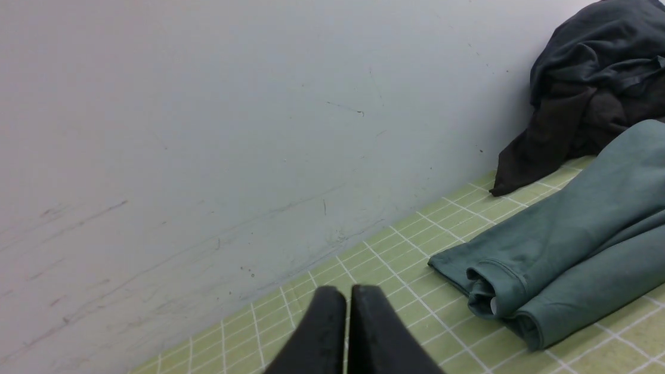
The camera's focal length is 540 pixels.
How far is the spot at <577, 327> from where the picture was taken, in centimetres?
43.8 cm
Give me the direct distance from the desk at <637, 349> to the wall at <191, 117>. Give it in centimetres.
52.3 cm
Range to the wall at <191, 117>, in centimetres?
66.5 cm
